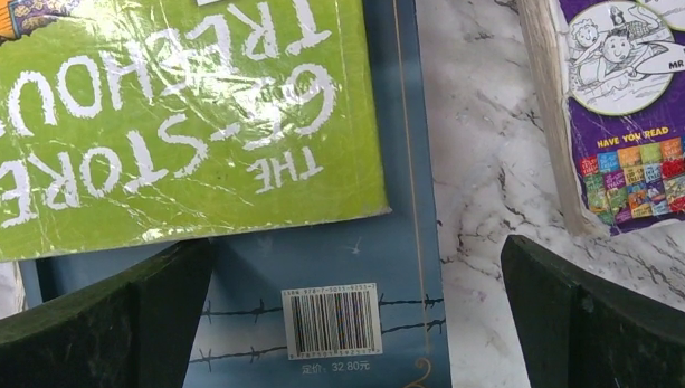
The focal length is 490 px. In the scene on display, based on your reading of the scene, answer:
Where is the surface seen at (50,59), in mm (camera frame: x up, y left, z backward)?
(35, 75, -128)

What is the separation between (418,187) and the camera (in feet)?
0.492

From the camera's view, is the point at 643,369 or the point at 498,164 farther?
the point at 498,164

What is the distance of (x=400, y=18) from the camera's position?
0.484 feet

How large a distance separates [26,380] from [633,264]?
21.5cm

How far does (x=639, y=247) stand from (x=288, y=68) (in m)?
0.171

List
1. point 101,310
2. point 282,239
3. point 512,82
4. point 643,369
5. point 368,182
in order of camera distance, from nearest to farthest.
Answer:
point 643,369 → point 101,310 → point 368,182 → point 282,239 → point 512,82

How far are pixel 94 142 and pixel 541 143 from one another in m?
0.171

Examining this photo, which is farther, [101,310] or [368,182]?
[368,182]

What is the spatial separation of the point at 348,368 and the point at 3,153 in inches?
4.50

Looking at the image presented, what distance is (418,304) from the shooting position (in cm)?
15.2

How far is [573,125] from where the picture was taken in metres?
0.176

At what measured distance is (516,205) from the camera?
0.213m

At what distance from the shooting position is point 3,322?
0.087m

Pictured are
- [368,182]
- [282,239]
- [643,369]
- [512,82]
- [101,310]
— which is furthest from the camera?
[512,82]

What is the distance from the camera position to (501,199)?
21.5cm

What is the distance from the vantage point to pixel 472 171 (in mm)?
217

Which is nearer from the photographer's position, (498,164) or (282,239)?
(282,239)

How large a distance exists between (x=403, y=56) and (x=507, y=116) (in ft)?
0.274

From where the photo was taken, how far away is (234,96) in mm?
125

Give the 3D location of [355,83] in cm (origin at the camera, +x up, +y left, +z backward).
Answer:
(2.8, -0.4, -12.3)

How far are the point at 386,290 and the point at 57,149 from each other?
0.100 meters

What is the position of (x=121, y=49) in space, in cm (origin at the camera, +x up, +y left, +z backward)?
(3.7, 5.6, -12.6)
